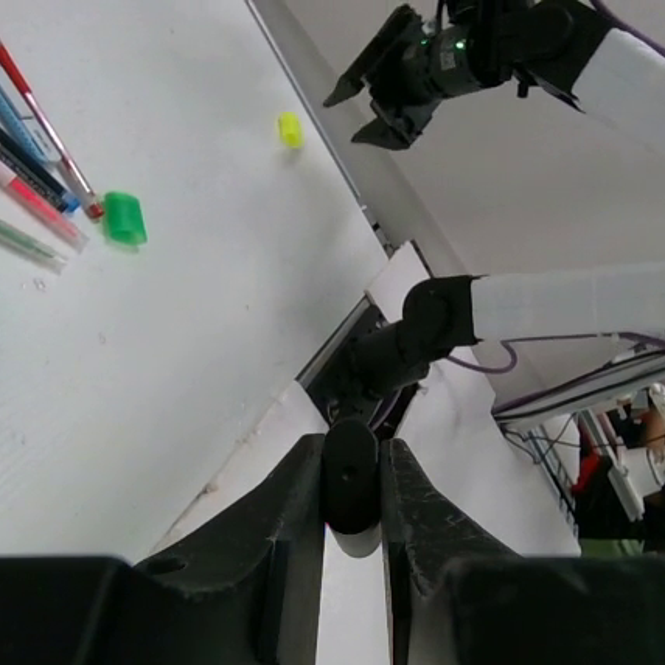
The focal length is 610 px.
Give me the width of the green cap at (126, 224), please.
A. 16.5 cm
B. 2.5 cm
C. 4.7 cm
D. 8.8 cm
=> B
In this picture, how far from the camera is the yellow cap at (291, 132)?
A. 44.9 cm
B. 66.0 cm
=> B
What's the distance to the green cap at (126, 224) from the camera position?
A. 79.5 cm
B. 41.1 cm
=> B
